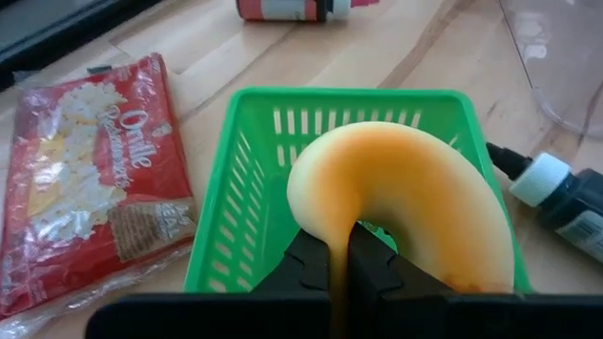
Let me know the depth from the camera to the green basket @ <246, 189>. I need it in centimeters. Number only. 14.5
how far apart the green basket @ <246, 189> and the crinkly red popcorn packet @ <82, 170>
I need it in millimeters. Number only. 101
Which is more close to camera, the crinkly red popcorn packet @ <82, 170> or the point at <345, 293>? point at <345, 293>
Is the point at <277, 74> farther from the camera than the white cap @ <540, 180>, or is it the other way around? point at <277, 74>
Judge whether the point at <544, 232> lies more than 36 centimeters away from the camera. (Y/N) N
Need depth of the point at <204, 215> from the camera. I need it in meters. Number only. 0.109
